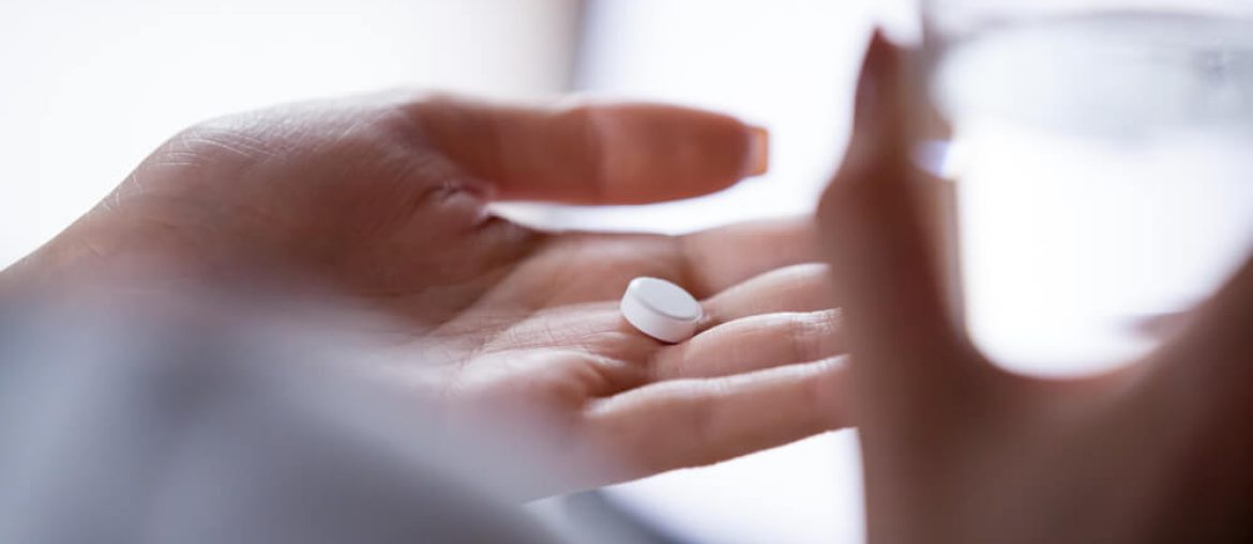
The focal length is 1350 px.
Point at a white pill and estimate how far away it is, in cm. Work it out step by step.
Position in the image: (661, 310)
Opposite edges: (623, 293), (695, 325)
Size in the image = √((695 − 623)² + (325 − 293)²) = 79 px
True size ≈ 1.3 cm
Depth = focal length × true size ÷ size in the image = 1350 × 1.3 ÷ 79 = 22.2 cm
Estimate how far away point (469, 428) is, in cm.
21.0
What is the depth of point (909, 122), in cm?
15.6
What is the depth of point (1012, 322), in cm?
22.1
